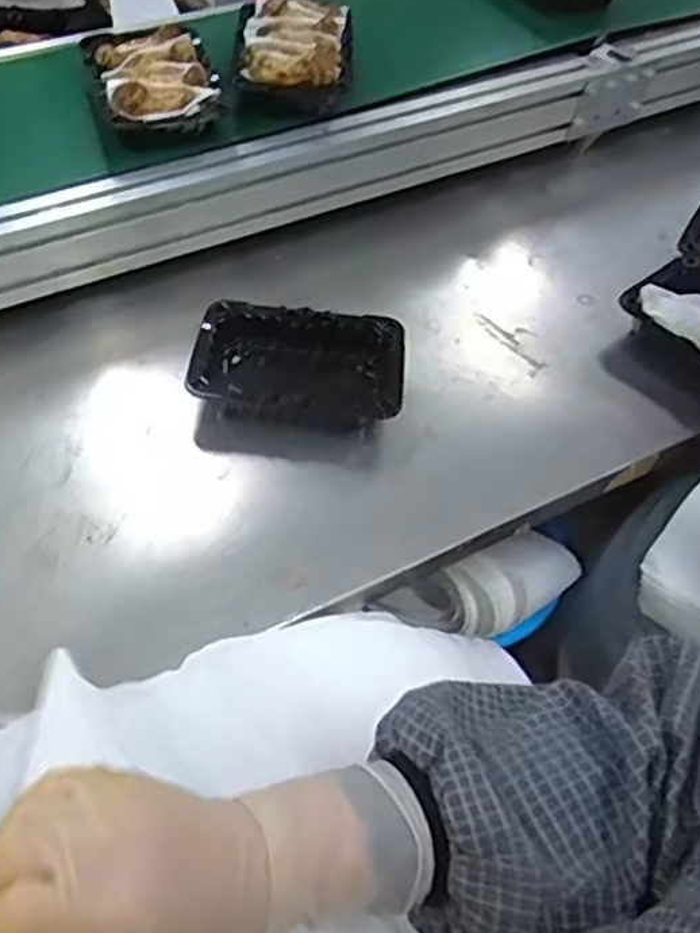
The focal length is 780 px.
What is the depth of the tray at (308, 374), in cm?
72.1
